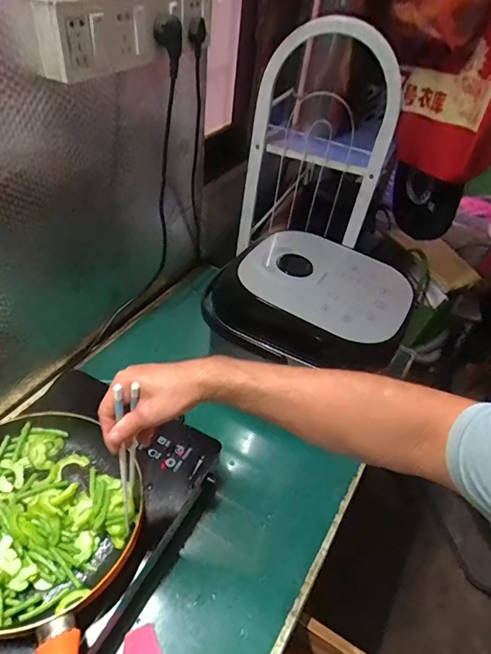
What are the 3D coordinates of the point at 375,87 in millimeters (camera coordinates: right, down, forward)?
(317, -585, 1131)

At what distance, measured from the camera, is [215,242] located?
1.257m

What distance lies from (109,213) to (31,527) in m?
0.564

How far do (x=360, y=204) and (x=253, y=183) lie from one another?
0.261 m

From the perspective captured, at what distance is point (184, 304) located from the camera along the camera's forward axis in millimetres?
1131

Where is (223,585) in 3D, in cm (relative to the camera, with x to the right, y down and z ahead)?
(-3.2, 37.3, 59.5)

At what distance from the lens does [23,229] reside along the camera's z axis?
0.680 meters

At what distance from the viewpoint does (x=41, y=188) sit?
68.1 cm

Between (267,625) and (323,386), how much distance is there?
15.29 inches

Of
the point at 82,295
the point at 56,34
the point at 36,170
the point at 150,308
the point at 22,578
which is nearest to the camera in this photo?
the point at 22,578

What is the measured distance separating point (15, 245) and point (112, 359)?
0.364m

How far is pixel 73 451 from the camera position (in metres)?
0.637

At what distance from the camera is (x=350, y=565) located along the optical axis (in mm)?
1334

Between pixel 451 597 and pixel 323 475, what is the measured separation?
0.990 metres

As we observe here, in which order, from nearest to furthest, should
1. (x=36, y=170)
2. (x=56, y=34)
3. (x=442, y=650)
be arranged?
(x=56, y=34)
(x=36, y=170)
(x=442, y=650)

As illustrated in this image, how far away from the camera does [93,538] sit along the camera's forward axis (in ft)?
1.760

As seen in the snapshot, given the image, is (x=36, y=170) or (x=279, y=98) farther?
(x=279, y=98)

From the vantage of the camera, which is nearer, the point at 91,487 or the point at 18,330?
the point at 91,487

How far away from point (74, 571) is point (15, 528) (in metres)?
0.093

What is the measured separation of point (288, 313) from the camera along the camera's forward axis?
678 mm

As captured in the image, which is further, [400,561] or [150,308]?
[400,561]

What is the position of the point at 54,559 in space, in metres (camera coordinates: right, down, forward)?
(-0.239, 0.292, 0.511)

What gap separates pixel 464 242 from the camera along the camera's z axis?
178.0 cm
